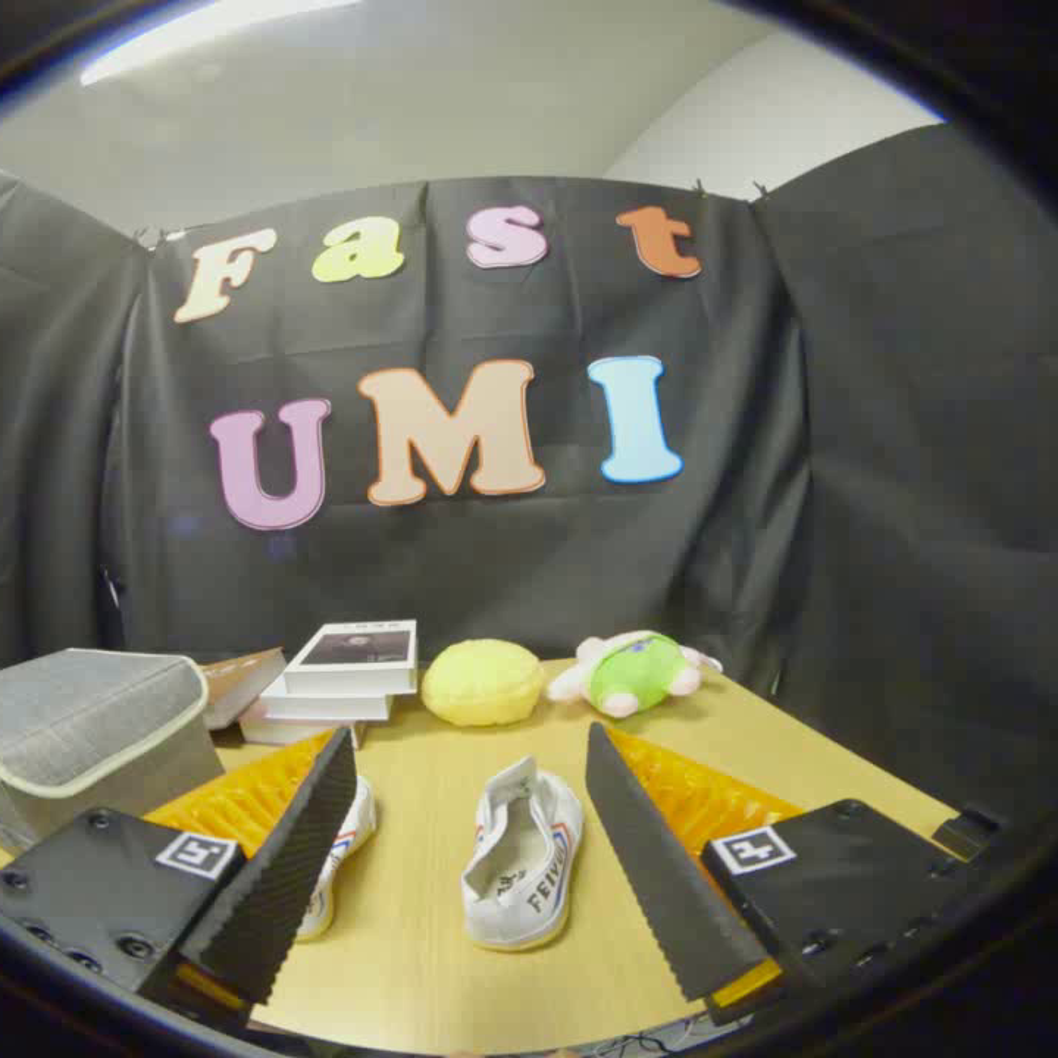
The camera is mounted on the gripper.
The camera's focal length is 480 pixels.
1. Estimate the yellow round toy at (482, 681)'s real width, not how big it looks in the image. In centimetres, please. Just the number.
16.2
